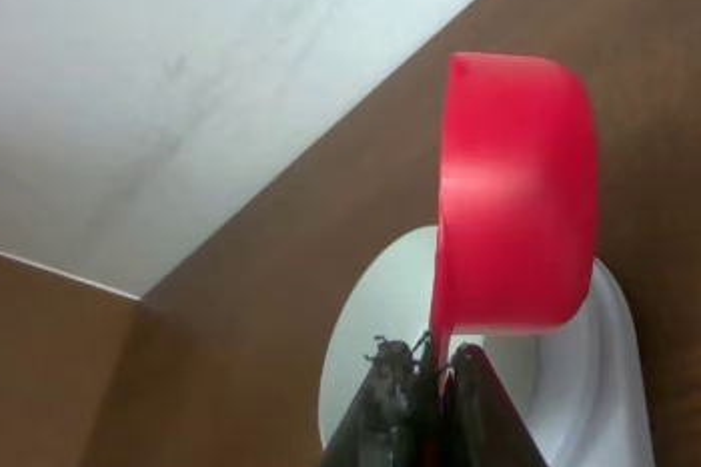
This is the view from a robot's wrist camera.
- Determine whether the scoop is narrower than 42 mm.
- yes
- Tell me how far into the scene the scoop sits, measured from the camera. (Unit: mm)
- 95 mm
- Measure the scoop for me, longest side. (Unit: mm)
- 43 mm
